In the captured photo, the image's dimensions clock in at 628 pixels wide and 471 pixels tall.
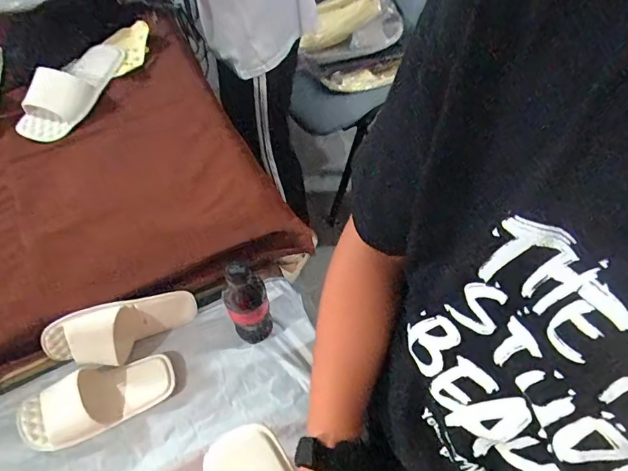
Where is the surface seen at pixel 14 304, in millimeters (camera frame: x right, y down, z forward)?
(-467, 108, 714)

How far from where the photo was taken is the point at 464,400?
339 millimetres

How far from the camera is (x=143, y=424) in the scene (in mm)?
719

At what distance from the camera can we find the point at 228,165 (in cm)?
85.4

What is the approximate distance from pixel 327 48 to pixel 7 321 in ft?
3.36

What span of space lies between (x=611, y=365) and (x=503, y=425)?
103 millimetres

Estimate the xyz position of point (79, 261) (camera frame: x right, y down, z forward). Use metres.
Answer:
(-0.379, 0.042, 0.740)

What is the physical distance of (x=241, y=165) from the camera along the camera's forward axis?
0.86m

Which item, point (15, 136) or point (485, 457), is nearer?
point (485, 457)

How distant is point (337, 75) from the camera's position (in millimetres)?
1314

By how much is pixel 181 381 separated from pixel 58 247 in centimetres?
29.6

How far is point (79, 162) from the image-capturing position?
0.81 metres

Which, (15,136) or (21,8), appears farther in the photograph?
(21,8)

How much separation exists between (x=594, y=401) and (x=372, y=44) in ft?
4.07

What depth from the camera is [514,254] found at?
28.7 centimetres

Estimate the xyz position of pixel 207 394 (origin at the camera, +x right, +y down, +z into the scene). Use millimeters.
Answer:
(-173, 258, 741)

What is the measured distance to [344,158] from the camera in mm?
1764

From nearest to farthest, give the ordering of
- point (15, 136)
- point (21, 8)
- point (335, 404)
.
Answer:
point (335, 404) < point (15, 136) < point (21, 8)

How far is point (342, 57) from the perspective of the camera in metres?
1.31

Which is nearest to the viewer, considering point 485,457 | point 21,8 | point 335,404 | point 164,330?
point 485,457

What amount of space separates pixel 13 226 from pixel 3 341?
19.0 centimetres

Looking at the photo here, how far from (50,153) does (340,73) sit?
0.80 m

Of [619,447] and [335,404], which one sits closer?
[619,447]
